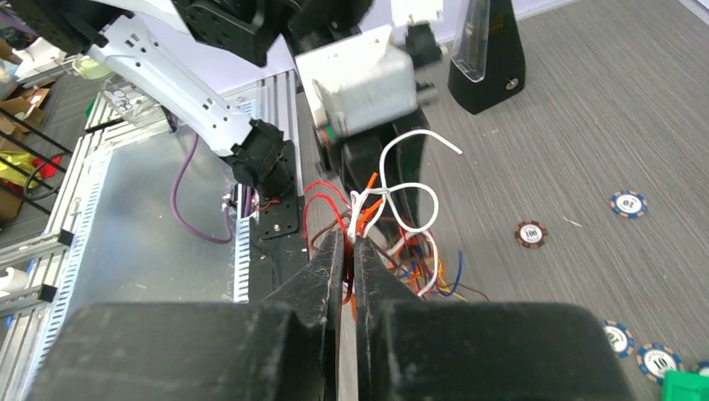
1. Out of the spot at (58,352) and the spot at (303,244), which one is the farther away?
The spot at (303,244)
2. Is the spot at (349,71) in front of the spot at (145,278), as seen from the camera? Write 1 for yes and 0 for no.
1
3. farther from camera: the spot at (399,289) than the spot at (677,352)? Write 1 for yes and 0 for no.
0
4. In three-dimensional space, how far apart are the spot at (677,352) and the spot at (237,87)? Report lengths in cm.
87.1 cm
